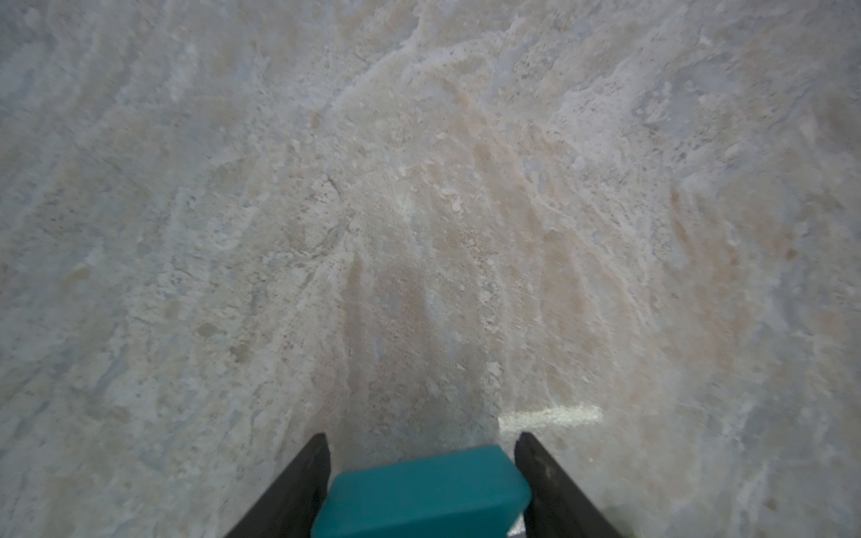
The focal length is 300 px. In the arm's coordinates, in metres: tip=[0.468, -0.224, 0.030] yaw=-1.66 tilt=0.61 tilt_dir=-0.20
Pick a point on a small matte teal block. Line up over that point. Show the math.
Small matte teal block: pixel (424, 489)
Spot straight below the gripper: (421, 428)
Error right in the picture ≈ 0.000 m
Error up in the picture ≈ -0.008 m
Picture right, in the arm's axes = (cos(yaw), sin(yaw)) = (cos(-1.66), sin(-1.66)) = (-0.089, -0.996)
Picture up, in the arm's axes = (-sin(yaw), cos(yaw)) = (0.996, -0.089)
Move = error right · picture right + error up · picture up = 0.000 · (-0.089, -0.996) + (-0.008) · (0.996, -0.089) = (-0.008, 0.001) m
Goal = tip + move = (0.468, -0.224) + (-0.008, 0.001) = (0.460, -0.223) m
Distance to move = √((-0.008)² + 0.001²) = 0.008 m
Lined up before moving (within 0.02 m)? 0.008 < 0.02, so yes
